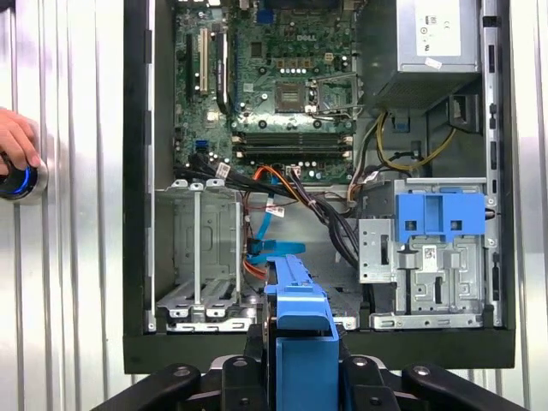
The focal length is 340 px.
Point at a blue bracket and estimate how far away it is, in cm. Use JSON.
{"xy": [449, 213], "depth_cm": 31.1}
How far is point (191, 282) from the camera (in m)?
0.432
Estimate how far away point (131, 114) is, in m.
0.306
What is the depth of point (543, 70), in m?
0.493
